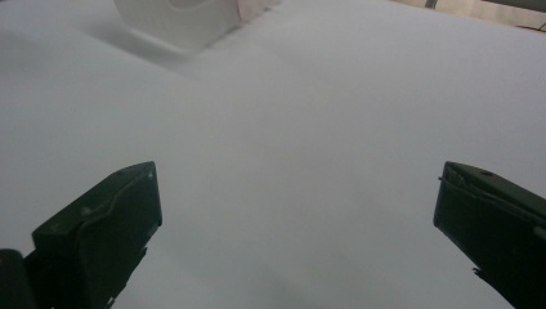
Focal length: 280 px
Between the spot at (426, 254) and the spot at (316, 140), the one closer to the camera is the spot at (426, 254).
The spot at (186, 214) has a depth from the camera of 19.0 centimeters.
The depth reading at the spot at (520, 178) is 20.8 centimeters.
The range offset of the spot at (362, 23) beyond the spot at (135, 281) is 20.6 centimeters.
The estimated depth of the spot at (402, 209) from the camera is 19.3 centimeters.
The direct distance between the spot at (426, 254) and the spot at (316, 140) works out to 11.2 centimeters.
